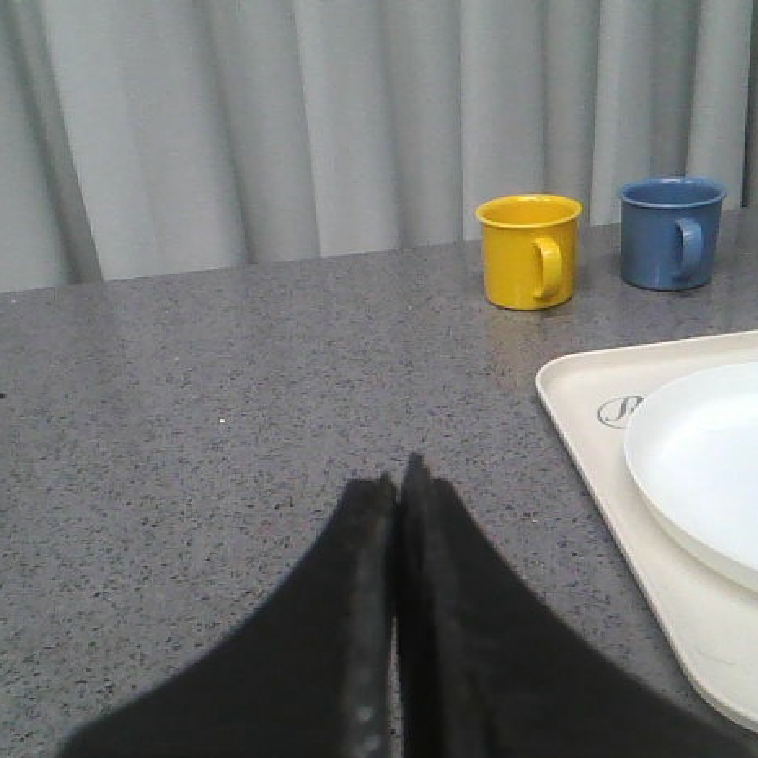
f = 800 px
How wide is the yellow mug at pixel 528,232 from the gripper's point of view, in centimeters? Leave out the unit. 6.6
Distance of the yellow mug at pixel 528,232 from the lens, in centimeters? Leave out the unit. 55.1
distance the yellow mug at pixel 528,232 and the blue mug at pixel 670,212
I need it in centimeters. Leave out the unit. 10.3
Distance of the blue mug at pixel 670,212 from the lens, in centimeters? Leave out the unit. 56.3
